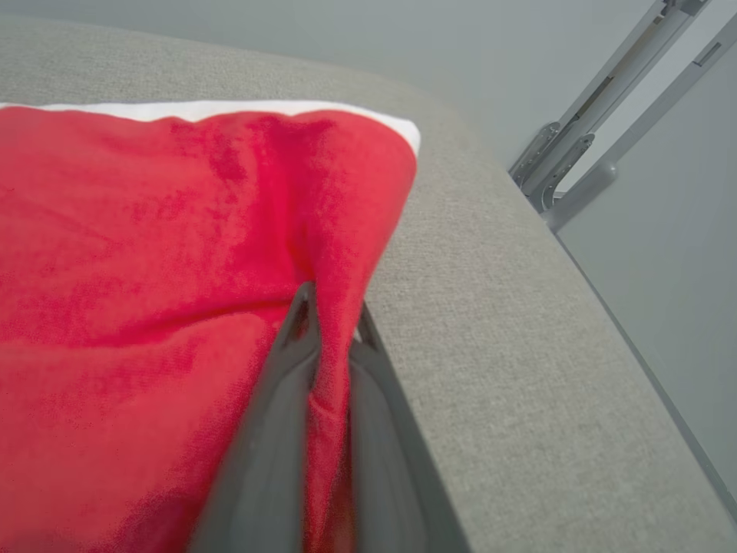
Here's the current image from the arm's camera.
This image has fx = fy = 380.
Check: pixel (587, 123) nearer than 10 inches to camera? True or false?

False.

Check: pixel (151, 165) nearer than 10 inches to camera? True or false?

True.

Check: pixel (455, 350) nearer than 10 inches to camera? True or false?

True.

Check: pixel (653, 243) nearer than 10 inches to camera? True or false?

False.

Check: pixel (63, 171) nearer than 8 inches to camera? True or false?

True.

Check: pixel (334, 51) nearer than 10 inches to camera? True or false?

False.

